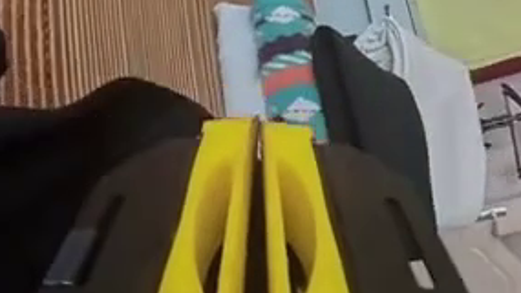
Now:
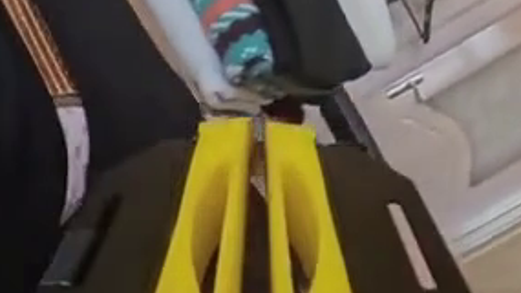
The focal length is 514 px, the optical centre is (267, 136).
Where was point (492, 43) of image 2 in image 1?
out of view
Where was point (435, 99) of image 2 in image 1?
[511, 238]
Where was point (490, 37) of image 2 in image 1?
out of view
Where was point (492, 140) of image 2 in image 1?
out of view
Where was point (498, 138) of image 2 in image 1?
out of view
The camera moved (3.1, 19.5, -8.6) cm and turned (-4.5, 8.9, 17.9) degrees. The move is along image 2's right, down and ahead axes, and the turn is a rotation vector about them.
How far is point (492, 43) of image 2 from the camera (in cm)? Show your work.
Match in image 1: out of view, so can't triangulate
Depth by eye: about 303.4 cm
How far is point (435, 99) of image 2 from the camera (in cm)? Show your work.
Match in image 1: (511, 238)
Lens distortion: too large to triangulate
Depth by eye: about 313.1 cm
